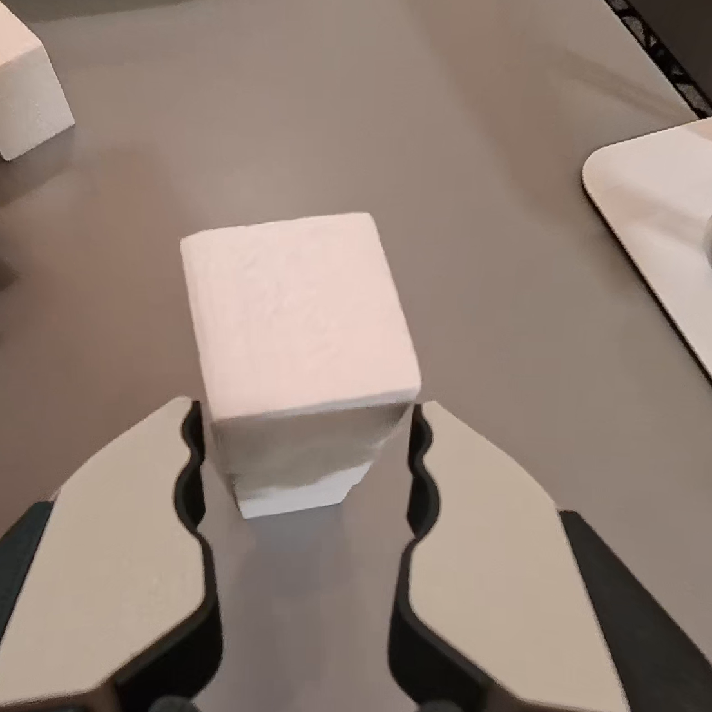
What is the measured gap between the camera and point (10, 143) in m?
0.309

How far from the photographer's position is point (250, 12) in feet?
1.313

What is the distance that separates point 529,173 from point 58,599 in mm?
366

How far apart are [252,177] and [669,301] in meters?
0.257

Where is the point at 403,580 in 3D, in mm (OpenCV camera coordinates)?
(7, 35, 76)

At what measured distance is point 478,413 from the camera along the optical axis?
0.282m

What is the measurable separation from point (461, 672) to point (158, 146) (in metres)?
0.348

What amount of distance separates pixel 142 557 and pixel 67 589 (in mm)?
11

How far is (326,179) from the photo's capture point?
342 millimetres

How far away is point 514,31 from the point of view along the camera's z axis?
0.426 m

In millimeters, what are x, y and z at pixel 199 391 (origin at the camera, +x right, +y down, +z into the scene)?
(-83, 21, 265)

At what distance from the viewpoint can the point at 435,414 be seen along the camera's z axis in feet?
0.400

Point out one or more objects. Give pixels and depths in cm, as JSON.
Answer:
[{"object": "grey table", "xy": [360, 83], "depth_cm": 38.3}, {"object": "tall white foam block", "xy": [296, 317], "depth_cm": 12.2}]

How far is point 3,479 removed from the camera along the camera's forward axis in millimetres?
229

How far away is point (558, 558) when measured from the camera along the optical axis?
8.2 centimetres
